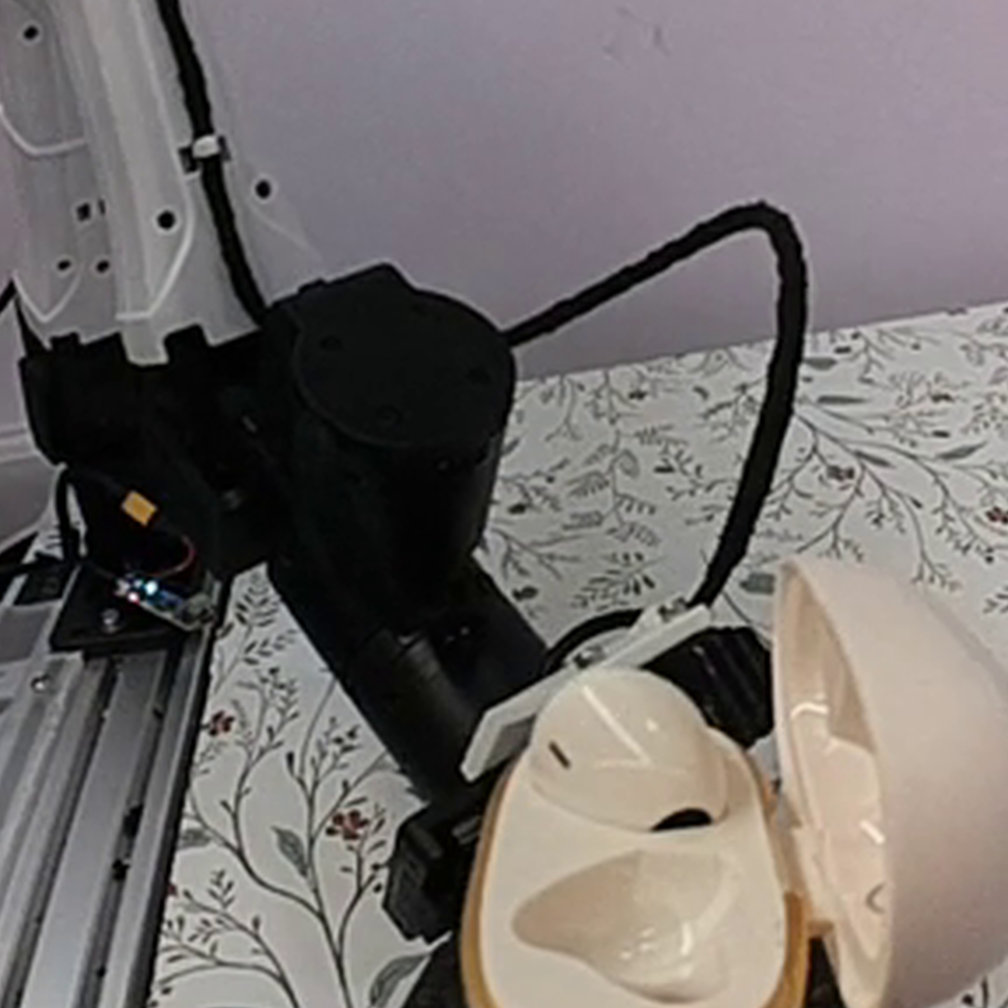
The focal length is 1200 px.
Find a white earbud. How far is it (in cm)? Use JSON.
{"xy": [628, 750], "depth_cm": 8.7}
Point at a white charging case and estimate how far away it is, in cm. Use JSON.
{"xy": [635, 960], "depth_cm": 7.1}
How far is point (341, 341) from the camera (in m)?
0.29
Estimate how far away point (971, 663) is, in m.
0.09
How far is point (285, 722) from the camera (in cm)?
45.7
